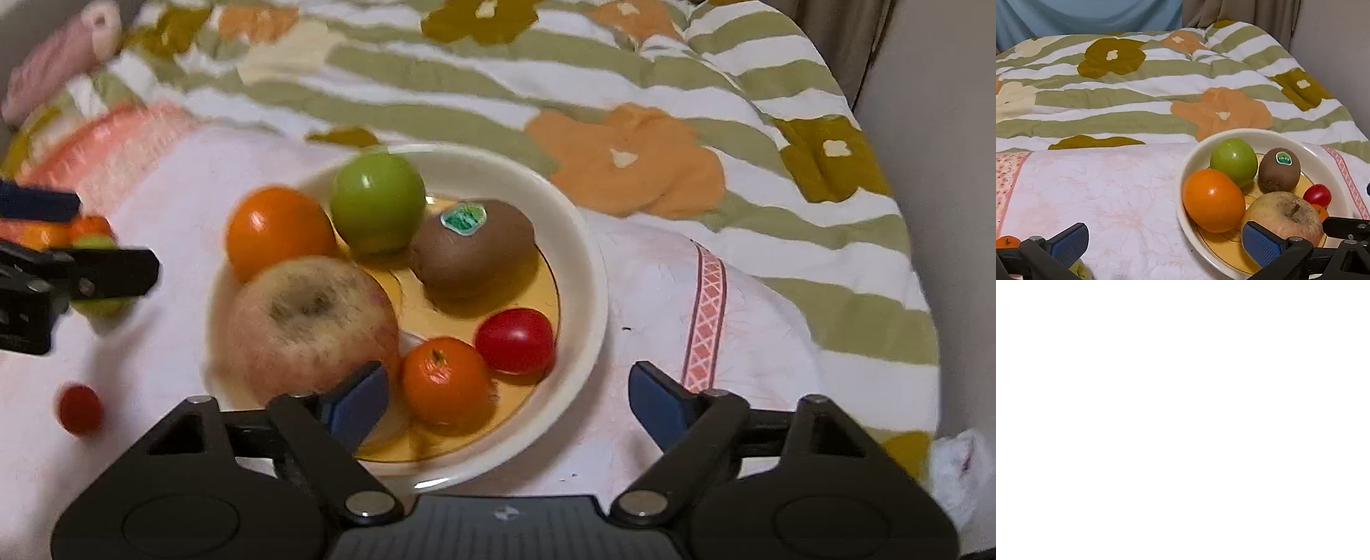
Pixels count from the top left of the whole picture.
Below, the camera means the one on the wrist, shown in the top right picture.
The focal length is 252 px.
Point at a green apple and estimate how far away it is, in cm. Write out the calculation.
Pixel: (1233, 162)
Edges: (1215, 146), (1256, 174)
Span in the image = √((1256 − 1215)² + (174 − 146)²) = 50 px
Physical span ≈ 5.2 cm
Depth = focal length × physical span / span in the image = 252 × 5.2 / 50 = 26.2 cm
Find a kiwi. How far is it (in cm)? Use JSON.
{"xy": [1278, 170], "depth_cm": 24.9}
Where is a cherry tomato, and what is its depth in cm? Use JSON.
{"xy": [1317, 194], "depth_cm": 24.2}
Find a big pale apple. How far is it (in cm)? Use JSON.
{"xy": [1287, 213], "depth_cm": 18.4}
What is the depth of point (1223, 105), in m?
0.684
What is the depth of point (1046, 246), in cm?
10.1
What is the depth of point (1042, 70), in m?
0.832
